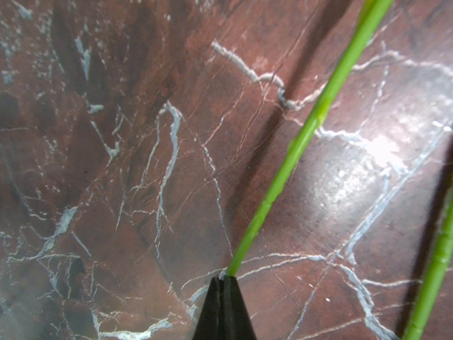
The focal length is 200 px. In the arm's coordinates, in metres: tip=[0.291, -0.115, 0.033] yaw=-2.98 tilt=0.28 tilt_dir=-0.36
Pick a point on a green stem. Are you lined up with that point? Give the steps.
Green stem: pixel (373, 16)
Where the gripper would land: (231, 253)
Gap right in the picture ~ 0.046 m
Gap up in the picture ~ 0.103 m
Picture right, in the arm's axes = (cos(yaw), sin(yaw)) = (cos(-2.98), sin(-2.98)) = (-0.987, -0.161)
Picture up, in the arm's axes = (-sin(yaw), cos(yaw)) = (0.161, -0.987)
Move = gap right * picture right + gap up * picture up = 0.046 * (-0.987, -0.161) + 0.103 * (0.161, -0.987) = (-0.029, -0.109) m
Target = tip + move = (0.291, -0.115) + (-0.029, -0.109) = (0.262, -0.224) m
Distance to move = sqrt((-0.029)**2 + (-0.109)**2) = 0.113 m
Lined up (within 0.02 m)? 0.113 >= 0.02, so no
